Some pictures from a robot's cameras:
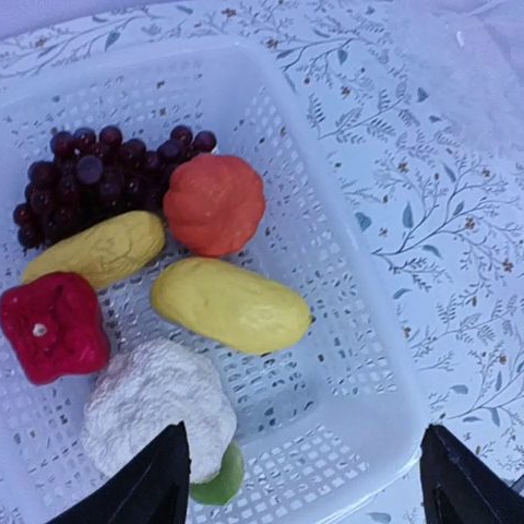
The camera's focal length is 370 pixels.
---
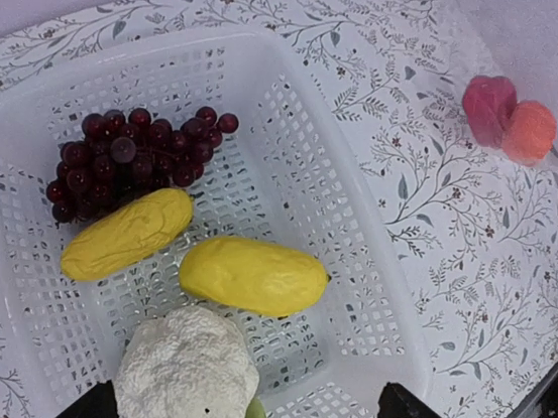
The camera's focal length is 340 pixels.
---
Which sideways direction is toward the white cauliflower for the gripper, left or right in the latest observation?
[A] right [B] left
B
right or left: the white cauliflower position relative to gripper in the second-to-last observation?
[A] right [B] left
B
